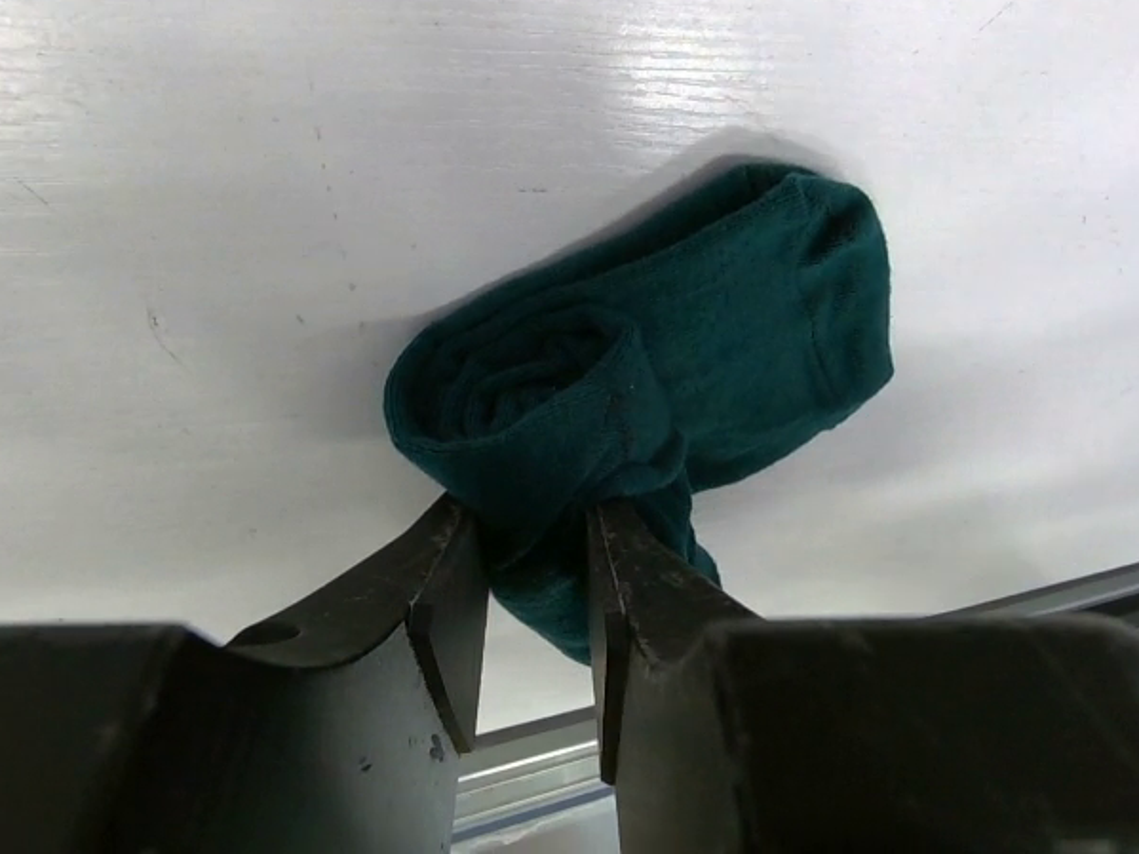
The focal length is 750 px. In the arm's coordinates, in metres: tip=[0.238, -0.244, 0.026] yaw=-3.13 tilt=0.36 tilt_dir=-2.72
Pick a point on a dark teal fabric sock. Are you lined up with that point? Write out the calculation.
Dark teal fabric sock: at (660, 364)
Where the gripper would land: (537, 489)
Error right in the picture: about 0.028 m
Error up in the picture: about 0.019 m
Picture right, in the arm's axes = (cos(yaw), sin(yaw)) = (cos(-3.13), sin(-3.13)) = (-1.000, -0.012)
Picture up, in the arm's axes = (-sin(yaw), cos(yaw)) = (0.012, -1.000)
Move = error right * picture right + error up * picture up = 0.028 * (-1.000, -0.012) + 0.019 * (0.012, -1.000) = (-0.028, -0.019) m
Goal = tip + move = (0.238, -0.244) + (-0.028, -0.019) = (0.210, -0.263) m
Length of the move = sqrt((-0.028)^2 + (-0.019)^2) = 0.034 m
Lined up (within 0.02 m)? 0.034 >= 0.02, so no
